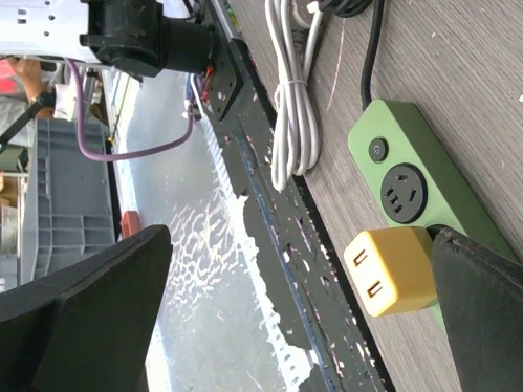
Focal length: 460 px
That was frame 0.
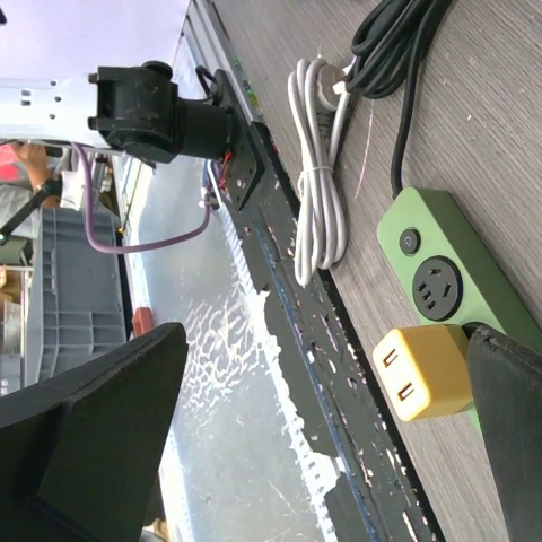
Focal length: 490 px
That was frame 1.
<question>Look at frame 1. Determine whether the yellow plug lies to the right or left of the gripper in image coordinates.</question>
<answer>right</answer>
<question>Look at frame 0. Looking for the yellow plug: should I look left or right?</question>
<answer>right</answer>
